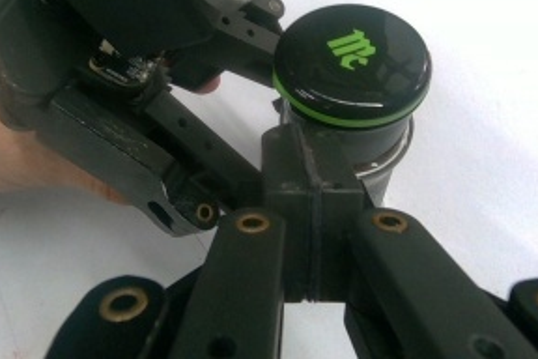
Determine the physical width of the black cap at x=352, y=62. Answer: A gripper closing on the black cap at x=352, y=62 needs an opening of about 1.5 inches.
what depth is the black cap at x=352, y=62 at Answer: The estimated depth of the black cap at x=352, y=62 from the camera is 4.1 inches.
